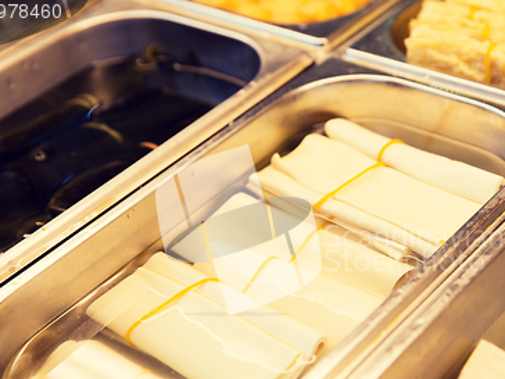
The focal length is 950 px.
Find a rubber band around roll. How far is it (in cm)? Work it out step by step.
Pixel: (165, 306)
Opposite edges: (125, 335), (217, 278)
Span in pixels = √((217 - 125)² + (335 - 278)²) = 108 px
Real span ≈ 6.9 cm
Distance from the camera = focal length · real span / span in pixels = 950 · 6.9 / 108 = 60.7 cm
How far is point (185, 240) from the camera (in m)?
0.680
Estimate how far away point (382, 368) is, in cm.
54.2
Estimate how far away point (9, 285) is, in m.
0.600
